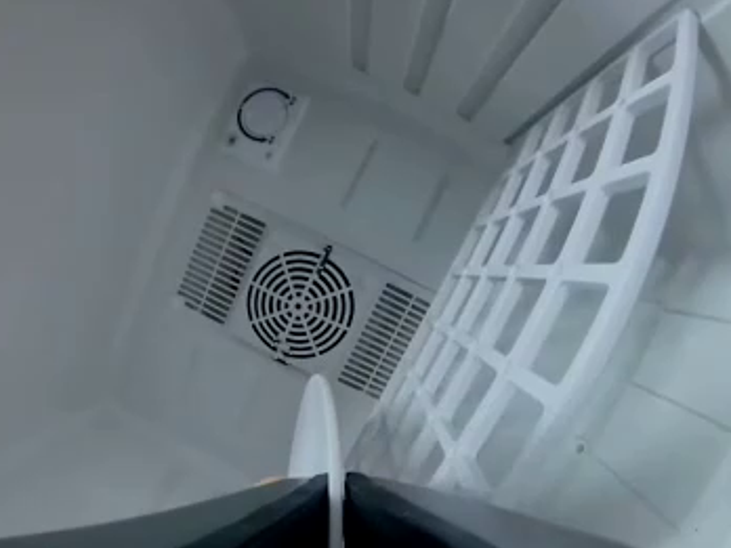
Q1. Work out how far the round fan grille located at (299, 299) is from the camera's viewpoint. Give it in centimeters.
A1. The camera is 23 cm from the round fan grille located at (299, 299).

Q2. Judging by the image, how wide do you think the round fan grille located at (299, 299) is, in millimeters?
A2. The round fan grille located at (299, 299): about 80 mm.

